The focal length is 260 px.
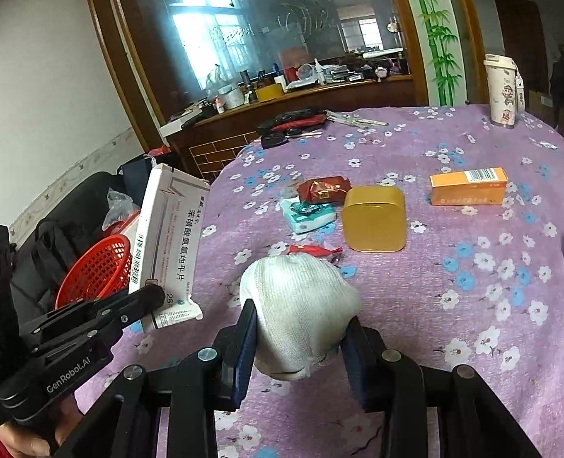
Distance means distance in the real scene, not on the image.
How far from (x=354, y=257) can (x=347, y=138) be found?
364mm

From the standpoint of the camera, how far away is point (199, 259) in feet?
1.11

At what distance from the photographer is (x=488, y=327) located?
14.2cm

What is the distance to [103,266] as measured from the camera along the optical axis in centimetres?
44.2

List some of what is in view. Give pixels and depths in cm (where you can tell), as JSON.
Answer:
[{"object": "orange box", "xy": [469, 186], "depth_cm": 23.5}, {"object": "teal tissue pack", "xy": [309, 215], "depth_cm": 31.3}, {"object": "tall cup", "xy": [504, 93]}, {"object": "gold tin", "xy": [373, 224], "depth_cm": 23.0}]

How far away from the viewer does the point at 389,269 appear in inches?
9.00

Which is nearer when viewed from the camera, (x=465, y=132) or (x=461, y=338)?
(x=461, y=338)

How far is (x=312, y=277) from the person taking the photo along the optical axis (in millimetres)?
106

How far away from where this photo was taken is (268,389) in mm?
172

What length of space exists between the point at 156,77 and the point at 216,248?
1265 mm

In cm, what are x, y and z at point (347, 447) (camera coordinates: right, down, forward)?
(4.1, 14.4, 11.7)

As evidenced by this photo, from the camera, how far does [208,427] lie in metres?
0.05

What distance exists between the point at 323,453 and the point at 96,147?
1.77 meters

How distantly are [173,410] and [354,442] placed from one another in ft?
0.46

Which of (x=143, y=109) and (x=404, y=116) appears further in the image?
(x=143, y=109)

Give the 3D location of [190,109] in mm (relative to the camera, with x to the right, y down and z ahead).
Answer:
(-465, -598, 1119)

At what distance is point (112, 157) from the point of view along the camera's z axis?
1342 mm

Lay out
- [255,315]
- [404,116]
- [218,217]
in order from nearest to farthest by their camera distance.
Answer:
[255,315] → [218,217] → [404,116]
